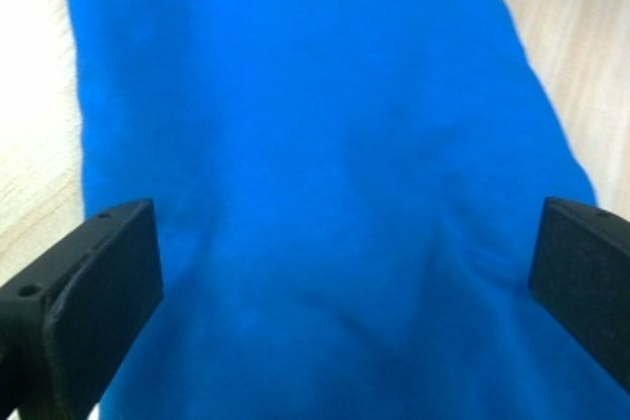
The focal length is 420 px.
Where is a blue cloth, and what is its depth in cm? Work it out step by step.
Location: (328, 180)
Endpoints: (83, 188), (590, 188)
Size in the image = 590 - 83 = 507 px
True size: about 13.6 cm
Distance from the camera = focal length * true size / size in the image = 420 * 13.6 / 507 = 11.3 cm
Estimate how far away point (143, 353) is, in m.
0.092
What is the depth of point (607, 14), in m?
0.176
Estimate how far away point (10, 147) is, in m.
0.134
